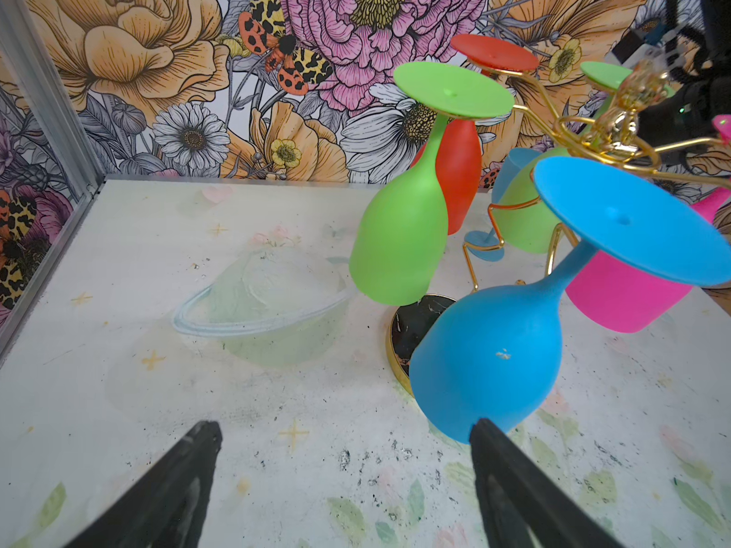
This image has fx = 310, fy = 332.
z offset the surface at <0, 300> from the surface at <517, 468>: 29.2 cm
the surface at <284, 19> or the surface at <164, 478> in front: The surface at <164, 478>
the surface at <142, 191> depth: 51.3 cm
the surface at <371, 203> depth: 25.8 cm
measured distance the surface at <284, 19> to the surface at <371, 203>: 37.9 cm
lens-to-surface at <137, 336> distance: 36.2 cm
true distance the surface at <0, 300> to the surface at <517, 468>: 59.3 cm
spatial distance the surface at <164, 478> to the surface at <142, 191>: 59.5 cm
